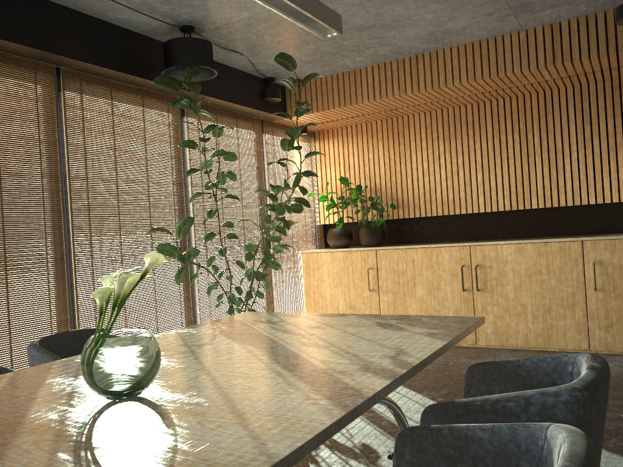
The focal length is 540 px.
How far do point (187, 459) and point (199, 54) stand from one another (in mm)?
4133

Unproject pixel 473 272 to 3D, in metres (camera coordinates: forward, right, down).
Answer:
(6.52, 1.95, 0.47)

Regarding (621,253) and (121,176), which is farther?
(621,253)

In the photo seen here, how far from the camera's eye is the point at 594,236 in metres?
5.89

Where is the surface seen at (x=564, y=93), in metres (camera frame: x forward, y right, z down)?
(6.50, 3.04, -1.68)

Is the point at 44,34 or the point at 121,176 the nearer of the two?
the point at 44,34

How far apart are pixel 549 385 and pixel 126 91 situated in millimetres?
4502

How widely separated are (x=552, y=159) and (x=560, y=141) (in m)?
0.23

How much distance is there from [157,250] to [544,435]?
442 cm

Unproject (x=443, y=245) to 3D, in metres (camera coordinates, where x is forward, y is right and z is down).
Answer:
(6.68, 1.64, 0.15)

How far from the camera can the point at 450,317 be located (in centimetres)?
334

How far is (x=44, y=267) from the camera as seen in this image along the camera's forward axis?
4382 millimetres

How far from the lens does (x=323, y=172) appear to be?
822 cm

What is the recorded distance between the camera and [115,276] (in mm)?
2061

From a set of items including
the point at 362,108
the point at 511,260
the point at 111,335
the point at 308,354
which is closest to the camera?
the point at 111,335

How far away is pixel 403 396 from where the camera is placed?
15.8 ft

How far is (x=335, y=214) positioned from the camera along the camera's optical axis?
8143 mm

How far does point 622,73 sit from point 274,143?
13.9 ft

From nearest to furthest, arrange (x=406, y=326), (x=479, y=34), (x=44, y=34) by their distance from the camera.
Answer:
(x=406, y=326), (x=44, y=34), (x=479, y=34)

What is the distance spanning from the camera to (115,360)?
194cm

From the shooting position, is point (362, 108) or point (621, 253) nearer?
point (621, 253)

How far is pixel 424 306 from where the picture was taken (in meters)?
6.84

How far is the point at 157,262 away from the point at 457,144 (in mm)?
5816
